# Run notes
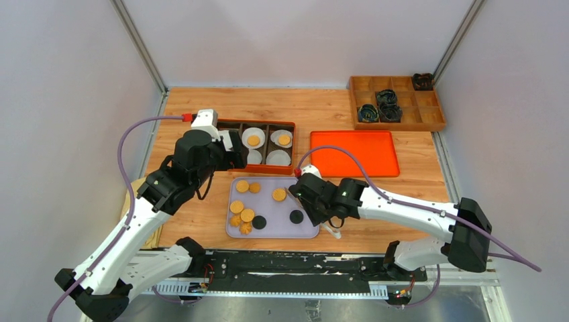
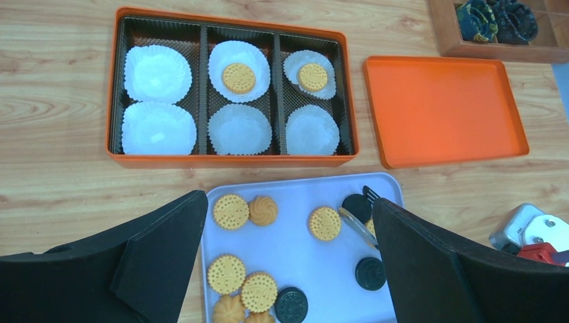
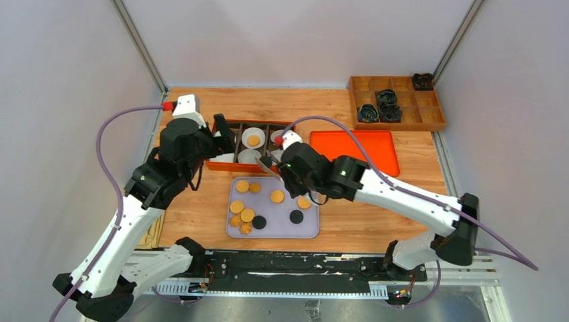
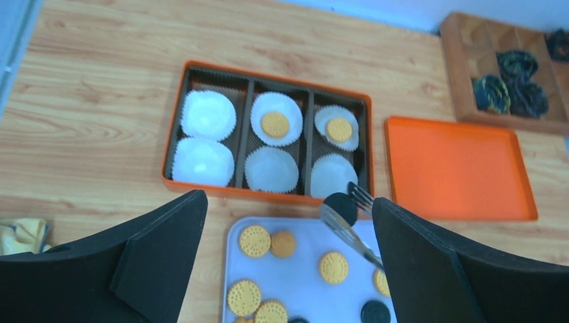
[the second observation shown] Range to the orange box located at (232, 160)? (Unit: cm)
Relative to the camera, the orange box located at (232, 160) sits at a depth of 36.8 cm.

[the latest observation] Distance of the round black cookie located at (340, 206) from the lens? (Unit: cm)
In camera coordinates, the round black cookie located at (340, 206) has a depth of 36.0 cm.

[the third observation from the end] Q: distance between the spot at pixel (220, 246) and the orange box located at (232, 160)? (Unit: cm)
The straight-line distance between the spot at pixel (220, 246) and the orange box located at (232, 160) is 11.4 cm.

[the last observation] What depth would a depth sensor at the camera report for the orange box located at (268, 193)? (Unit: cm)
The estimated depth of the orange box located at (268, 193) from the camera is 42.0 cm.

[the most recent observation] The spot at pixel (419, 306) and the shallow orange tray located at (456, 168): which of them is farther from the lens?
Measured from the camera, the farther of the spot at pixel (419, 306) and the shallow orange tray located at (456, 168) is the shallow orange tray located at (456, 168).

